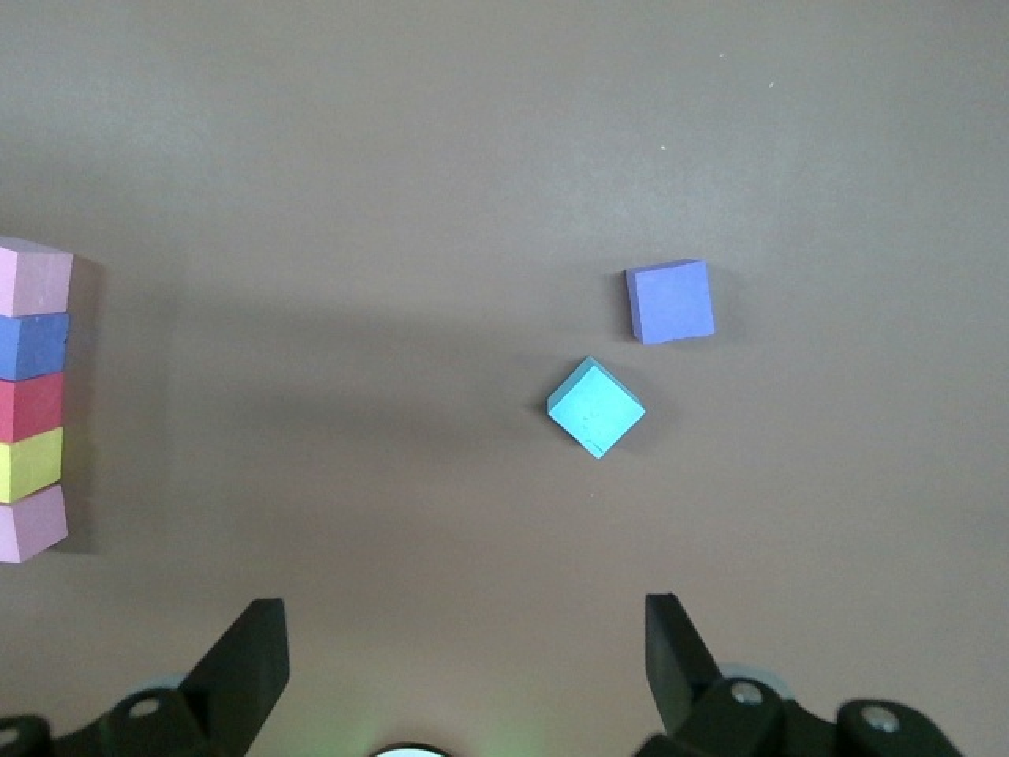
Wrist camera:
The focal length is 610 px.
To reach the light pink block at x=33, y=524, the purple block at x=670, y=292 would have to move horizontally in the image, toward the left.
Horizontal move in the image needed to bring the light blue block at x=590, y=406 to the light pink block at x=33, y=524: left.
Toward the purple block at x=670, y=292, the light pink block at x=33, y=524 must move in the image in this vertical direction: up.
The way the light pink block at x=33, y=524 must go, vertically in the frame, to land at the light blue block at x=590, y=406 is up.
